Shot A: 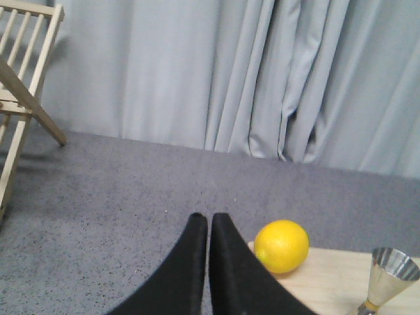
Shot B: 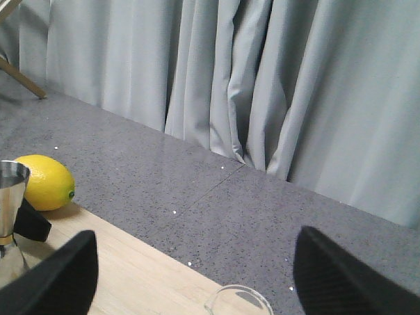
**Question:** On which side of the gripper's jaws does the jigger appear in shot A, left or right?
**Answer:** Right.

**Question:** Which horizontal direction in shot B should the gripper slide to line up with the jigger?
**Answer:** Left.

